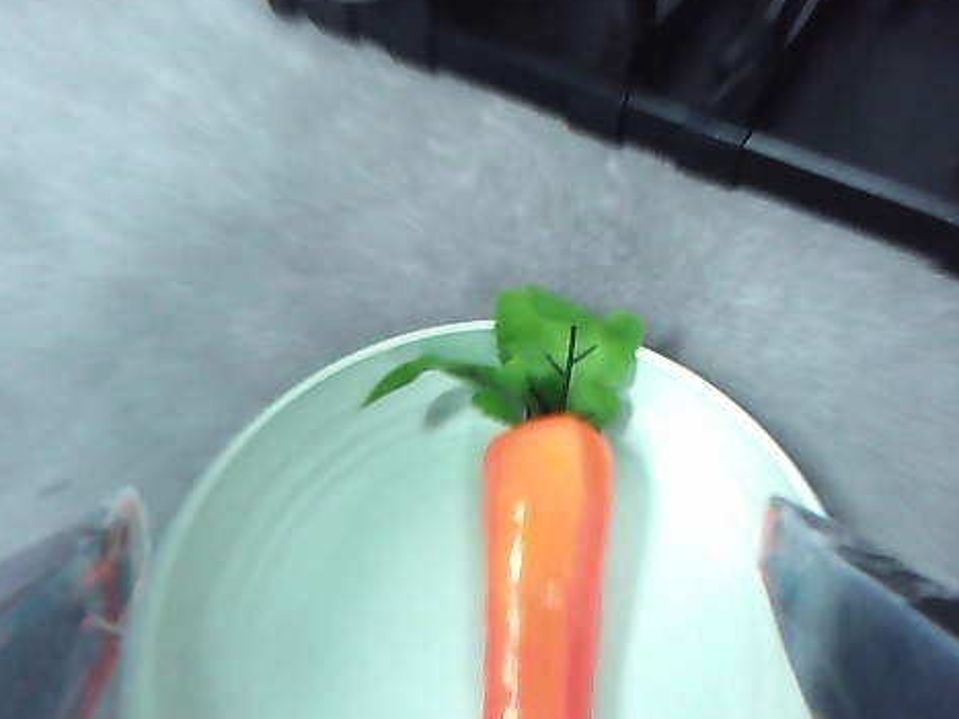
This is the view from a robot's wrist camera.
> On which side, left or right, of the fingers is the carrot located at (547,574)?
right
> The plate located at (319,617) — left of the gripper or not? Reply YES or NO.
YES
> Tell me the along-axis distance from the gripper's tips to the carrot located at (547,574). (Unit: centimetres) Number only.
8.7
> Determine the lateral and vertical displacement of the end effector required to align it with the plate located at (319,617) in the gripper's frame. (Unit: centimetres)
left 4.1, down 10.6
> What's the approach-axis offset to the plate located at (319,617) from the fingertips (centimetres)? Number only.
11.7
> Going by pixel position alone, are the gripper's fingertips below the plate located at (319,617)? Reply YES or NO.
NO
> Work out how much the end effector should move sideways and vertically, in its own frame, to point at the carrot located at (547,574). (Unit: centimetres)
right 2.4, down 7.0
